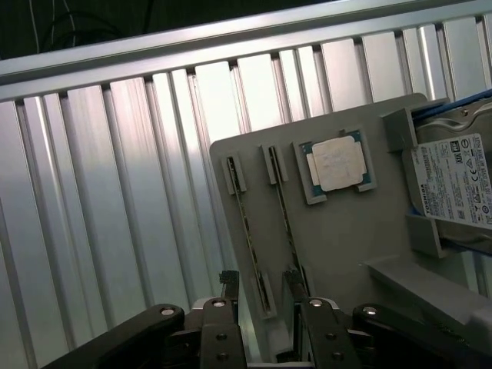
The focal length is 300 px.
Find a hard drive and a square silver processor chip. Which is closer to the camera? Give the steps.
Hard drive: at (454, 188), depth ~ 21.3 cm
Square silver processor chip: at (338, 164), depth ~ 26.3 cm
Comparison: 21.3 < 26.3
Answer: hard drive
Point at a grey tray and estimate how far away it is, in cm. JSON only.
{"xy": [346, 246], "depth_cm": 27.7}
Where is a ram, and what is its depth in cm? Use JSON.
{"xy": [247, 231], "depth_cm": 27.1}
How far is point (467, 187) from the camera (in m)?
0.20
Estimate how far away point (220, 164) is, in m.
0.27
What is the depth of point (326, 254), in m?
0.28
